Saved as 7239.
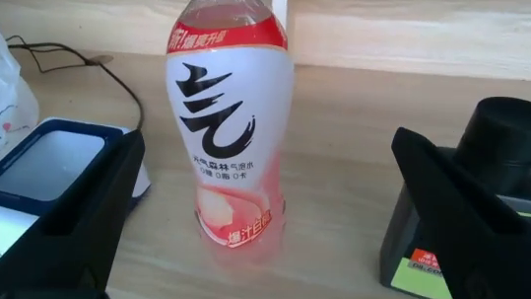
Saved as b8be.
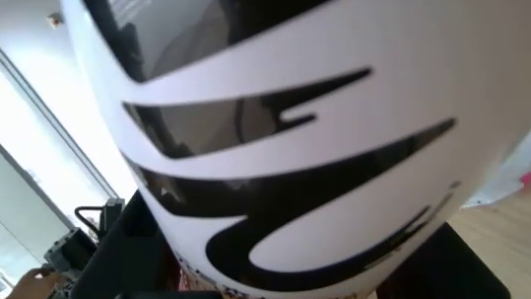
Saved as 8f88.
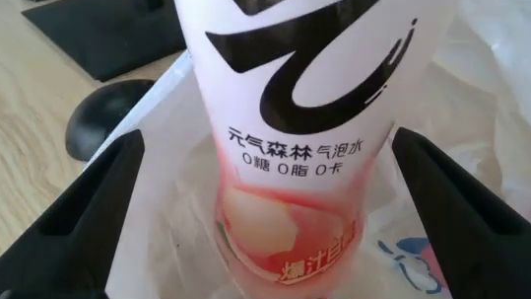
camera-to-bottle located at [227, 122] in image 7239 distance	0.15 m
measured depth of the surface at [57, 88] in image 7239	0.45 m
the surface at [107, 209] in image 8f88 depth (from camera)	0.08 m
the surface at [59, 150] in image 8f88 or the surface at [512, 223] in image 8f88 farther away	The surface at [59, 150] in image 8f88
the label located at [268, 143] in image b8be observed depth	0.05 m
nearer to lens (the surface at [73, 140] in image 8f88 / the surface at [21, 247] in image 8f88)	The surface at [21, 247] in image 8f88
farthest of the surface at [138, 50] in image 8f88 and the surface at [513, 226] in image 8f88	The surface at [138, 50] in image 8f88
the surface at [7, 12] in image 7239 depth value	0.52 m
